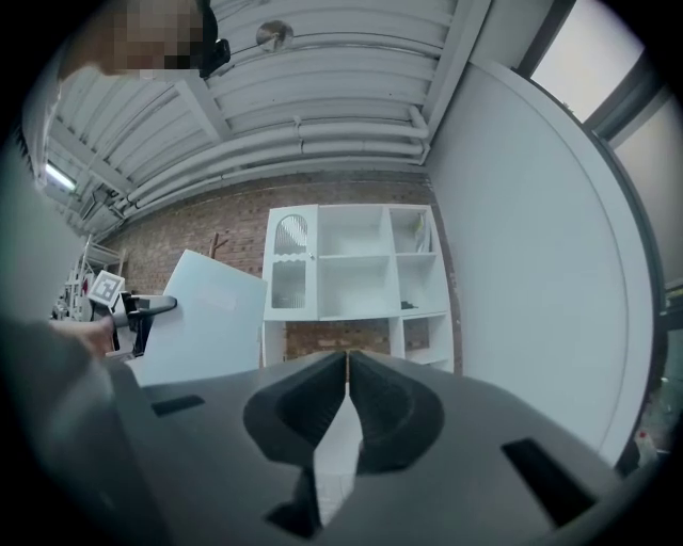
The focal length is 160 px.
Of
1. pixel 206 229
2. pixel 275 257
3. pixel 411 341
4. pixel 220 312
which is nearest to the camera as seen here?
pixel 220 312

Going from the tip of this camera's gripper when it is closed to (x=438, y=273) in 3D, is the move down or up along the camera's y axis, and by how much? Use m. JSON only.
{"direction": "up", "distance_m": 0.045}

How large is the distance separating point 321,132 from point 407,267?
1128 millimetres

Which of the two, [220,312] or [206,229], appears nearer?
[220,312]

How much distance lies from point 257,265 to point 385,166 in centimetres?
144.1

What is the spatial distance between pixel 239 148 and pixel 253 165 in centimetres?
26.2

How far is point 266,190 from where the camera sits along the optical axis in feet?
4.31

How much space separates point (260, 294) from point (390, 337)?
2.927ft

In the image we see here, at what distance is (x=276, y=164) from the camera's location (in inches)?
47.00

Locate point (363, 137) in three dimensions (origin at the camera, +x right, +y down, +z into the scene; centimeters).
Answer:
(14.6, -107.2, 105.4)

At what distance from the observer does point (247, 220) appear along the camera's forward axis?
48.69 inches

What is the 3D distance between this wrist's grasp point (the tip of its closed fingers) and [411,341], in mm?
1085

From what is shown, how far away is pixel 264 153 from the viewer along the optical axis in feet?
3.46

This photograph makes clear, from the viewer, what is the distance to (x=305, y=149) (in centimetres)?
106.8

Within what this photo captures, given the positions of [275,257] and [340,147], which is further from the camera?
[340,147]

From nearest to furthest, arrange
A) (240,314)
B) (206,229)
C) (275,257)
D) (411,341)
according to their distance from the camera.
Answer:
(240,314)
(275,257)
(411,341)
(206,229)

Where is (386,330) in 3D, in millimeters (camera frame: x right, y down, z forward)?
(282, 390, 1029)

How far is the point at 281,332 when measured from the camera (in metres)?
0.96

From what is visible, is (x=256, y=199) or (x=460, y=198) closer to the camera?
(x=460, y=198)

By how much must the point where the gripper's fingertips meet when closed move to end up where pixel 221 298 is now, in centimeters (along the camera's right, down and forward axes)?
(-28.1, 0.8, 21.4)

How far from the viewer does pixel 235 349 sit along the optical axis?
298 millimetres

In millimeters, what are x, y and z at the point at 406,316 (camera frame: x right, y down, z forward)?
(301, 218, 751)

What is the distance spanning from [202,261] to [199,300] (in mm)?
96

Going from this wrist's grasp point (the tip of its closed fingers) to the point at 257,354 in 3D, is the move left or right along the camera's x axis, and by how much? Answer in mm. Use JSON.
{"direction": "left", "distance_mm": 199}

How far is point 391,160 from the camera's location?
1202 mm

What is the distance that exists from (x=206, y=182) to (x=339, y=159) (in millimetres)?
1348

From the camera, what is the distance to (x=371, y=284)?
102.7 centimetres
